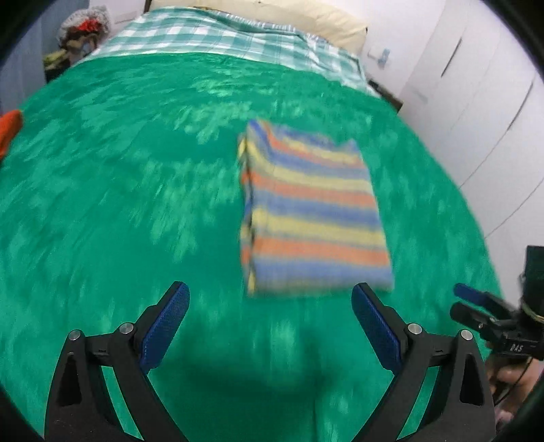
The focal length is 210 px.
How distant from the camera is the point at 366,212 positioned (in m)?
0.265

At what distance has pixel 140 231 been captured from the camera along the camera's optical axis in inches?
7.02

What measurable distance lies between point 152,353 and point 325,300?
0.164m

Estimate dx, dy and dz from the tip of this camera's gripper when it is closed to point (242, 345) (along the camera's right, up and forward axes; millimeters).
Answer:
(-21, -63, 17)

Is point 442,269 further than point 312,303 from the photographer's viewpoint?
Yes

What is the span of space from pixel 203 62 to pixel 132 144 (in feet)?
1.805

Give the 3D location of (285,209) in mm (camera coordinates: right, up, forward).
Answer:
(18, 16, 233)

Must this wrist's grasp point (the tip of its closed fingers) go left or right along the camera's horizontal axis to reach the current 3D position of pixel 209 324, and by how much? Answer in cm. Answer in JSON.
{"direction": "left", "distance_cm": 4.8}

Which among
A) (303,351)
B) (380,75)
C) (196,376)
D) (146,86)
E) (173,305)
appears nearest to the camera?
(173,305)

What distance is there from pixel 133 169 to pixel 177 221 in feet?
0.342

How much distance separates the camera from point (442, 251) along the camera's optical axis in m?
0.286

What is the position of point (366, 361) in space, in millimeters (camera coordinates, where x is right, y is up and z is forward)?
(96, -135, 158)

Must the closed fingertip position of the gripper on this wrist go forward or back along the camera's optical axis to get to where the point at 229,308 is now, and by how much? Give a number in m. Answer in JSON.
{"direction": "forward", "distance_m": 0.033}

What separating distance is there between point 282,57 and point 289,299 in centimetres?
116.4

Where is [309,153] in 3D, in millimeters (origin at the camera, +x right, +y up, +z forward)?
(63, 110, 309)

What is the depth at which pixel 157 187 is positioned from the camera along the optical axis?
212 mm

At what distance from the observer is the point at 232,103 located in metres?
0.368

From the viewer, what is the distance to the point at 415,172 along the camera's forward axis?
0.419m

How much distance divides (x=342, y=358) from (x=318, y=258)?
0.106 meters

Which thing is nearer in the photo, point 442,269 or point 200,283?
point 200,283

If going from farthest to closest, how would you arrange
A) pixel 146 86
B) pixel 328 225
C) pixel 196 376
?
pixel 146 86 → pixel 328 225 → pixel 196 376

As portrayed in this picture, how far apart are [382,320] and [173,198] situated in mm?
215

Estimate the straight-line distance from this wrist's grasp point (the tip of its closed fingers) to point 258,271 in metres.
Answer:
0.058

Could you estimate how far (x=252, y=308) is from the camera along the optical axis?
16.8cm

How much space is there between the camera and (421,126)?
4.224ft

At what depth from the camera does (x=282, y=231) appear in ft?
0.712

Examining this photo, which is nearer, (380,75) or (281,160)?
(281,160)
